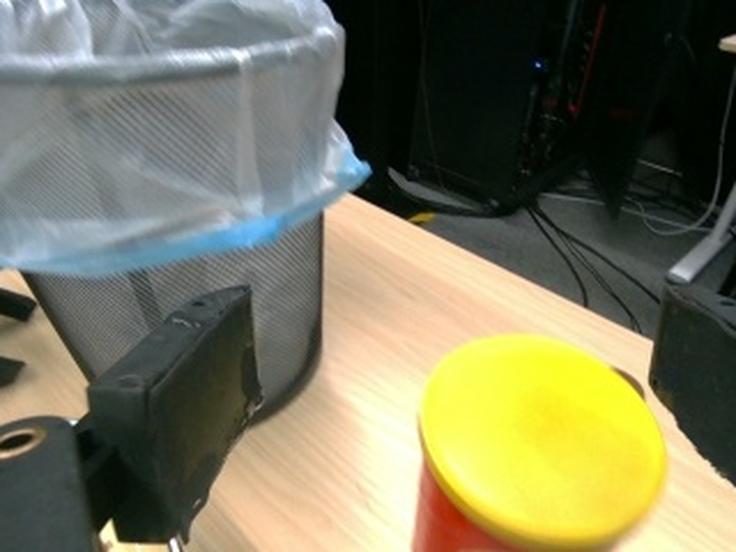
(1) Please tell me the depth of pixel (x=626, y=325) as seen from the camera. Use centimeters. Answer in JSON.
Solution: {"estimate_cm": 139.9}
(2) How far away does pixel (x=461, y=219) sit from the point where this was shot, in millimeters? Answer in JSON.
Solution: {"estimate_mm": 1856}
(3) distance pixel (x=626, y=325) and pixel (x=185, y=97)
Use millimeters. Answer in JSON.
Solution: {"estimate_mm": 1458}
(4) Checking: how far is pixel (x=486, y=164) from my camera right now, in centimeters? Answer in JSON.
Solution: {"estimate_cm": 180.5}
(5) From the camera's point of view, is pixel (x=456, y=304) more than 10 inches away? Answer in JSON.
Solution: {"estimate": true}
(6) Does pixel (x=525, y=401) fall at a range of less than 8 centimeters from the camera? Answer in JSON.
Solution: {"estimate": false}
